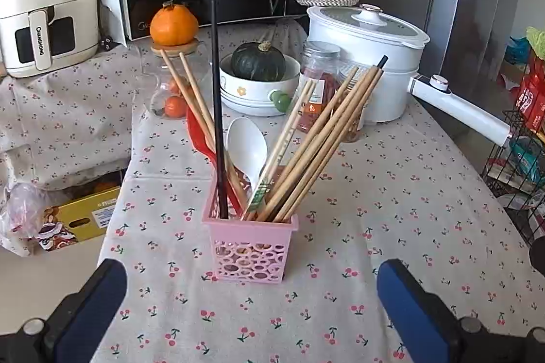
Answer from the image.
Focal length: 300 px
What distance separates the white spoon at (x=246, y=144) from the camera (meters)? approximately 0.266 m
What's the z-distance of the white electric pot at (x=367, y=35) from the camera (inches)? approximately 15.6 in
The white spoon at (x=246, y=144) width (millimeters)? approximately 36 mm
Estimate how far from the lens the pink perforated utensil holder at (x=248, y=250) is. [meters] approximately 0.257 m
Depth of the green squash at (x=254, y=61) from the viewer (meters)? approximately 0.481 m
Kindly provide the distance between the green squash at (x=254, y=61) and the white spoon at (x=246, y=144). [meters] approximately 0.272 m
